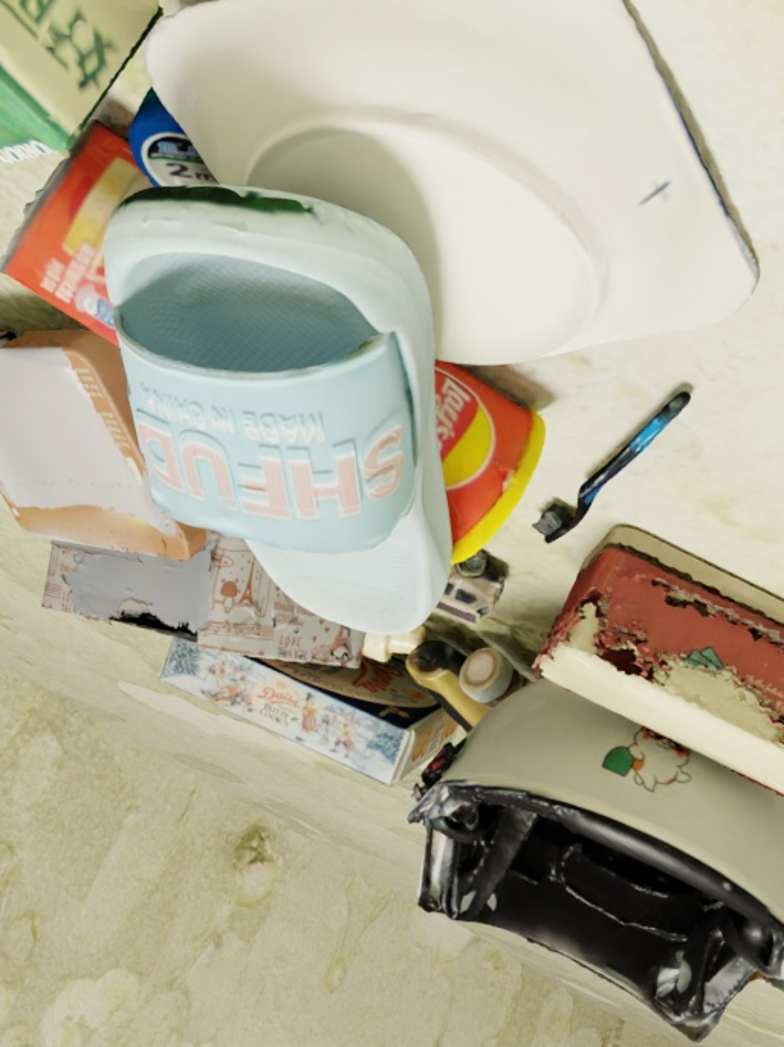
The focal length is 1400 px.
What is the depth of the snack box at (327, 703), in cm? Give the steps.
Opposite edges: (174, 638), (431, 758)
Physical span ~ 20.5 cm
Apparent span = sqrt((431 - 174)**2 + (758 - 638)**2) = 284 px
Depth = focal length * physical span / apparent span = 1400 * 20.5 / 284 = 101.1 cm
